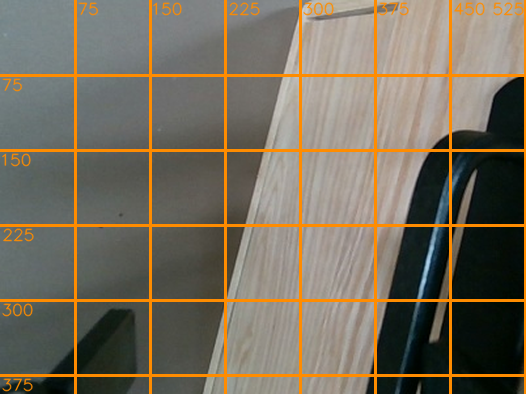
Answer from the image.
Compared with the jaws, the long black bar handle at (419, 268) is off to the right.
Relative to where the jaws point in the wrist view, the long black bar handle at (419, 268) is 21 millimetres up.
